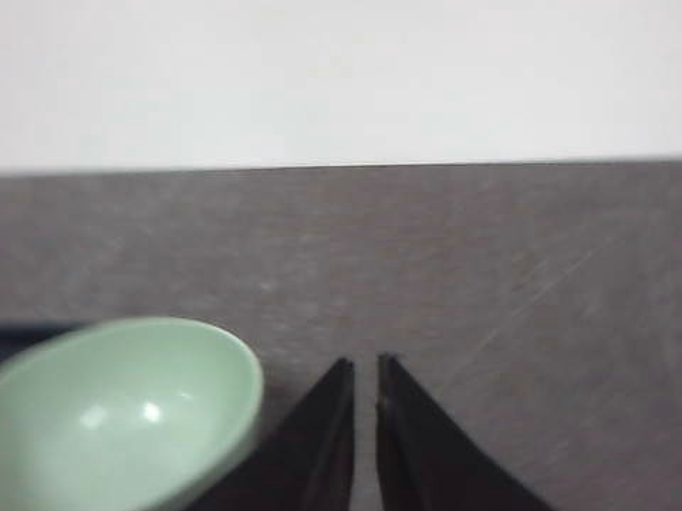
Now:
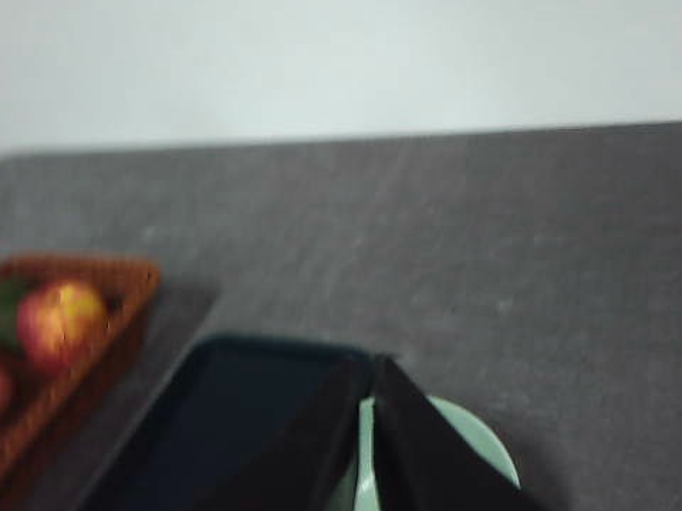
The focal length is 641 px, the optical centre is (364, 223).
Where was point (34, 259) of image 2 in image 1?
out of view
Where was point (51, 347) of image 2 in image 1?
out of view
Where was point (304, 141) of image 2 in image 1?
[67, 174]
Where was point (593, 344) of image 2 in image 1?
[350, 306]
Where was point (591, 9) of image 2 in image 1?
[354, 52]
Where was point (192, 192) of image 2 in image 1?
out of view
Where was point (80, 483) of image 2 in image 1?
out of view
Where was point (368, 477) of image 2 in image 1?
[92, 432]
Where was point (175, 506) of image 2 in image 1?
out of view
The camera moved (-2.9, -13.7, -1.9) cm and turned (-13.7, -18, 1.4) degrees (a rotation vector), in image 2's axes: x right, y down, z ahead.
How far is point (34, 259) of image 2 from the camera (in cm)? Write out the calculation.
In image 1: out of view, so can't triangulate
Depth ≈ 59.7 cm
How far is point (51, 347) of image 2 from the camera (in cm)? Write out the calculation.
In image 1: out of view, so can't triangulate
Depth ≈ 49.7 cm
